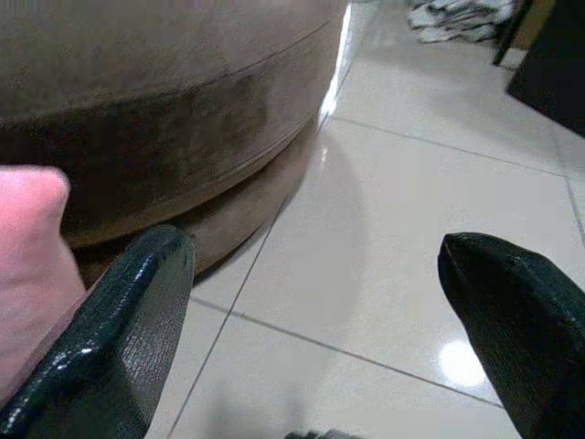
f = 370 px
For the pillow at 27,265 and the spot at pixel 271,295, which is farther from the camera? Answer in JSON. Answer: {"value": "spot at pixel 271,295"}
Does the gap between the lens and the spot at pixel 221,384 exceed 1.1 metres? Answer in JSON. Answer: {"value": false}
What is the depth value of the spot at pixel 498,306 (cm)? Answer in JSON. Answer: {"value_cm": 7.6}
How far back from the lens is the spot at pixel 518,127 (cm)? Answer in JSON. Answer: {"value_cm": 92.5}
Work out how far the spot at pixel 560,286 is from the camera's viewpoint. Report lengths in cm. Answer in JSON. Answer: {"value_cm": 6.6}
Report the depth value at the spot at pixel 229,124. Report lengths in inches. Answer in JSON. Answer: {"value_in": 14.4}
